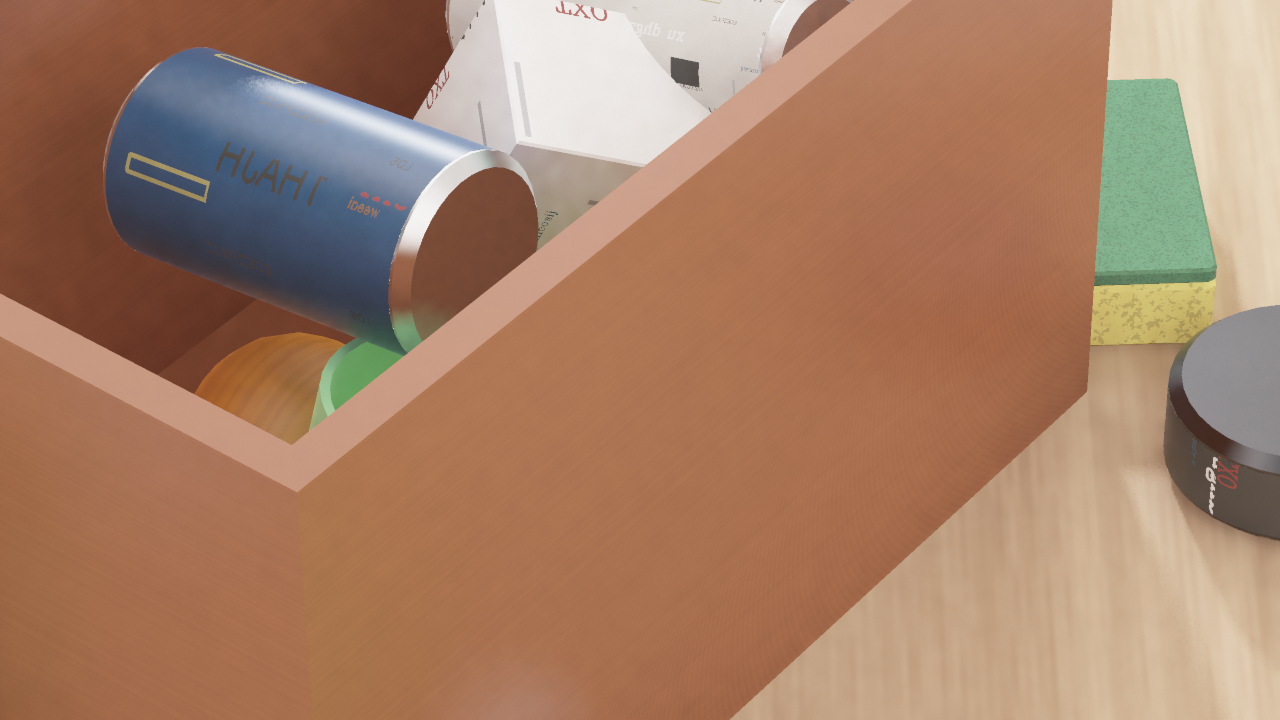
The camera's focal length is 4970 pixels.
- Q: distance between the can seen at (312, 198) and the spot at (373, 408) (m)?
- 0.17 meters.
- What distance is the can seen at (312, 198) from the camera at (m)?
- 1.44 meters.
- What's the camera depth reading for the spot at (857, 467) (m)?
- 1.52 meters.
